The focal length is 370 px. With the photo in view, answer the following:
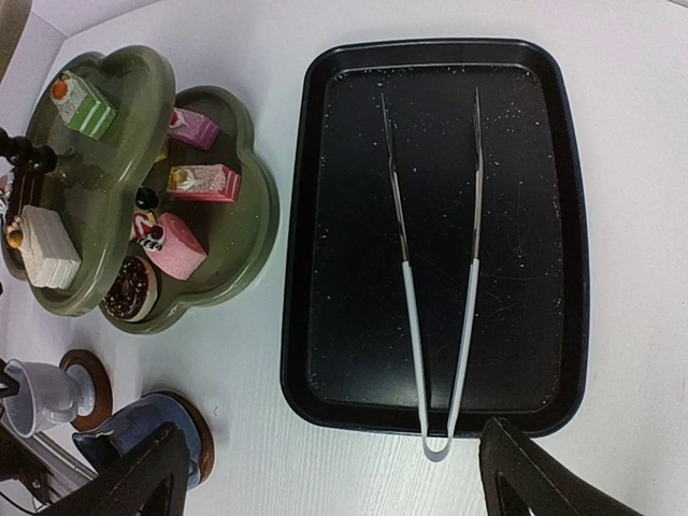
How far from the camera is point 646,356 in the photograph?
0.756ft

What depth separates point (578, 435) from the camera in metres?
0.24

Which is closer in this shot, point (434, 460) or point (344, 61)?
point (434, 460)

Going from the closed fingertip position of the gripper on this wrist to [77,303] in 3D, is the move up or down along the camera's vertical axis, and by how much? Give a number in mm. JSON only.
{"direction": "up", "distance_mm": 21}

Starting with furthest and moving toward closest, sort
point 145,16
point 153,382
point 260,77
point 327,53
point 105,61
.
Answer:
point 145,16, point 260,77, point 153,382, point 327,53, point 105,61

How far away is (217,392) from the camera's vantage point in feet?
1.07

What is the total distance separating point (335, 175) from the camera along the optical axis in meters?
0.33

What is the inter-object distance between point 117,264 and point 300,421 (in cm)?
19.8

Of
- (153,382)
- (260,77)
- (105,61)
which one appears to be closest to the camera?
(105,61)

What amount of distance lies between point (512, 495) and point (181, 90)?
0.48 meters

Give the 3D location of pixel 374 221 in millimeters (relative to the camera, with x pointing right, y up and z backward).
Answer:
(32, 31, -310)

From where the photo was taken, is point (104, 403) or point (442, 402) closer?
point (442, 402)

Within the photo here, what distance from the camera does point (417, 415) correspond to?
273 millimetres

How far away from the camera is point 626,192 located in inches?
10.04

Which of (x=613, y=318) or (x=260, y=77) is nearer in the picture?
(x=613, y=318)

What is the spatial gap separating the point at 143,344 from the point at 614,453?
18.60 inches

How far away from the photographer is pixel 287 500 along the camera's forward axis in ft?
0.96

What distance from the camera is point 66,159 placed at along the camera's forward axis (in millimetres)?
239

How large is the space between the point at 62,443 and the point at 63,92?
18.11 inches

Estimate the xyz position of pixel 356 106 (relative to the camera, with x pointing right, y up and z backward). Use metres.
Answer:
(0.019, 0.144, -0.331)

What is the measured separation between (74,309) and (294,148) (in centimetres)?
23.8

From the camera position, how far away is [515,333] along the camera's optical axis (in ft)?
0.87

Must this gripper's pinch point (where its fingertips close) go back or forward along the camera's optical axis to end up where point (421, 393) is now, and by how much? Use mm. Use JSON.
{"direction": "forward", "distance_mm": 177}

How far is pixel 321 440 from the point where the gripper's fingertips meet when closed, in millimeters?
227

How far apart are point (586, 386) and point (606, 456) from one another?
7.2 cm

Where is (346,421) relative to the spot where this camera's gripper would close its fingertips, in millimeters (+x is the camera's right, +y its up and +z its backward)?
(8, -77, -179)

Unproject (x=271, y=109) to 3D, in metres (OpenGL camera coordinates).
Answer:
(-0.068, 0.154, -0.357)
